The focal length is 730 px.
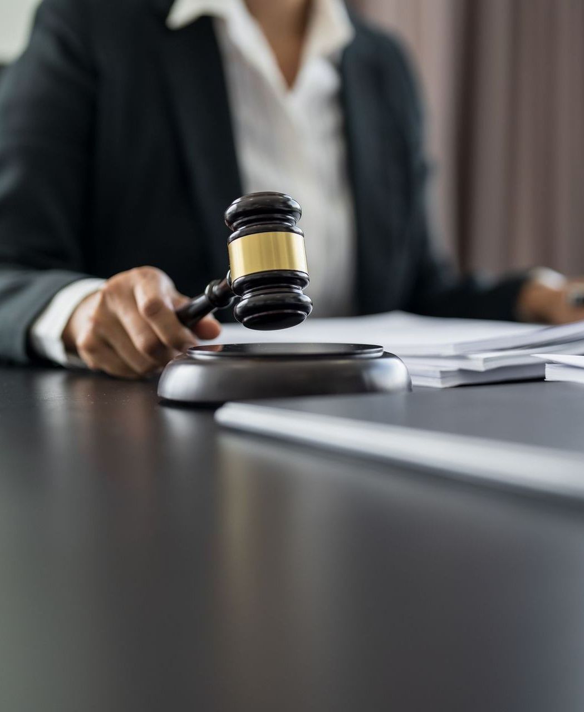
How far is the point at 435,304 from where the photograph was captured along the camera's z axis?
1579 mm

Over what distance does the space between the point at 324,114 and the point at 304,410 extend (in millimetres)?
1267

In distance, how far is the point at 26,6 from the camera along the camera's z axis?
1963mm

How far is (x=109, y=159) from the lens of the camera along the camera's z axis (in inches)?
46.8

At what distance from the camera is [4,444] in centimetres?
29

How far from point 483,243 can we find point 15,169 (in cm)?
176

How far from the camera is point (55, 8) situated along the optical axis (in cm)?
122

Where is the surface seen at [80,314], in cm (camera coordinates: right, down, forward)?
(-20, -4, 68)

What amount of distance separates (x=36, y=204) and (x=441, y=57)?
1.70 m

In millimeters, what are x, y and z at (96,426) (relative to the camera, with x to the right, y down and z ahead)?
(-92, 33, 340)

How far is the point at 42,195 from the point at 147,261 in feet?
0.77

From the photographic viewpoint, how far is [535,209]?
2482 millimetres

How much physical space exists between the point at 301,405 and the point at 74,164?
0.96 metres

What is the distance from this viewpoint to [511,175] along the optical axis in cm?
249

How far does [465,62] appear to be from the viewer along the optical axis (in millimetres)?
2455

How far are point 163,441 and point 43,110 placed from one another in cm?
96

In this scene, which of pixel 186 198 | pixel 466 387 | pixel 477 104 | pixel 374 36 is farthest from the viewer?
pixel 477 104

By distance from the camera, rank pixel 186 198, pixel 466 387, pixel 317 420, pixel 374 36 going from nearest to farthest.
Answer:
pixel 317 420 < pixel 466 387 < pixel 186 198 < pixel 374 36

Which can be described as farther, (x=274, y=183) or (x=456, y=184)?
(x=456, y=184)

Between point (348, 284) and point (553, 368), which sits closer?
point (553, 368)

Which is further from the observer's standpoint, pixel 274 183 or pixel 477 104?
pixel 477 104

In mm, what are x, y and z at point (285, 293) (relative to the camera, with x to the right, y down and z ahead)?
(-3, -35, 407)

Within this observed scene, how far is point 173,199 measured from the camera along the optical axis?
4.03ft
